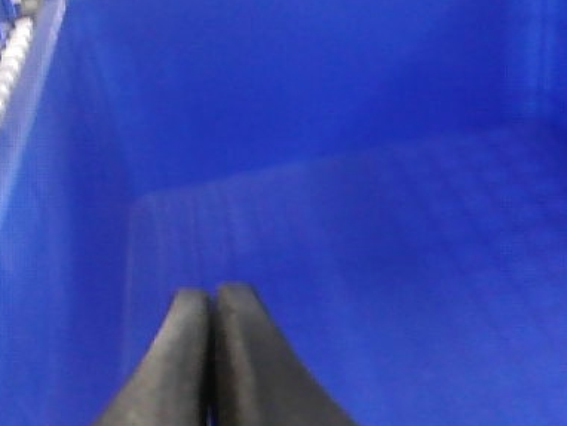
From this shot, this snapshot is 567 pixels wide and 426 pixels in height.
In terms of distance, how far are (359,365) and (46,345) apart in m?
0.161

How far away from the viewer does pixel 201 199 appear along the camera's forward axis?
517mm

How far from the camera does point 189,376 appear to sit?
90 millimetres

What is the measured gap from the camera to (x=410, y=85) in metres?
0.510

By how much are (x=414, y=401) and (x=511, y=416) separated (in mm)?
41

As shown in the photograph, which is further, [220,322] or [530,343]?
[530,343]

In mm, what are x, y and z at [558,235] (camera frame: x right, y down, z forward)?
(155, 12, 440)

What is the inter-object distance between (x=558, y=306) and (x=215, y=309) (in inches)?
12.78

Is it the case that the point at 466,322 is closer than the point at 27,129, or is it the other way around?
the point at 27,129

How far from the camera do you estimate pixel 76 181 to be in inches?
14.71

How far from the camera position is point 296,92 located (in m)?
0.500

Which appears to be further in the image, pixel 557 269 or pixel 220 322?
pixel 557 269

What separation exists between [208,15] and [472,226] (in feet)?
0.686

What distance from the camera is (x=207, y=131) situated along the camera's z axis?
19.96 inches

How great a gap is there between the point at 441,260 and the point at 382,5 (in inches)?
6.58

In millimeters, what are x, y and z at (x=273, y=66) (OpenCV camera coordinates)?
(-6, -99, 487)

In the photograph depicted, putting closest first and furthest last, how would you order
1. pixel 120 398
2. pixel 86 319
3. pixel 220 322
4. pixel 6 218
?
pixel 120 398 → pixel 220 322 → pixel 6 218 → pixel 86 319

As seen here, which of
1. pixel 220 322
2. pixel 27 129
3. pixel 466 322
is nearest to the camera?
pixel 220 322

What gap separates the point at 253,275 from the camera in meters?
0.447

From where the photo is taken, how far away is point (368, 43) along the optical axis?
0.487m

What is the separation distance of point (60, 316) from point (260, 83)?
240 millimetres

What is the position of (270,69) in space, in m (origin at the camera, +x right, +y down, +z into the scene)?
(-0.008, -0.097, 0.487)

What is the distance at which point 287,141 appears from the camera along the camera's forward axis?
20.57 inches
